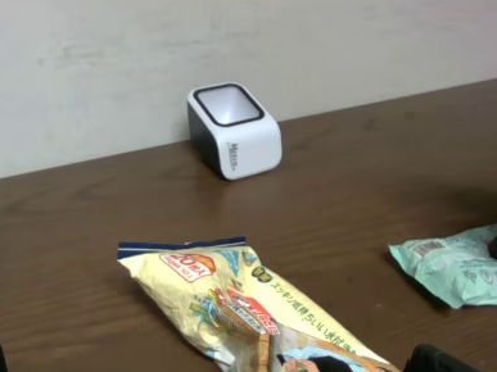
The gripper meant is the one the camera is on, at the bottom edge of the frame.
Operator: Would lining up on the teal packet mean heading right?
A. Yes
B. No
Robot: A. Yes
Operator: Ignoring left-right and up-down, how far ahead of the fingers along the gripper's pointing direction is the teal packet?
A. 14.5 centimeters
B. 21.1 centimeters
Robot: B. 21.1 centimeters
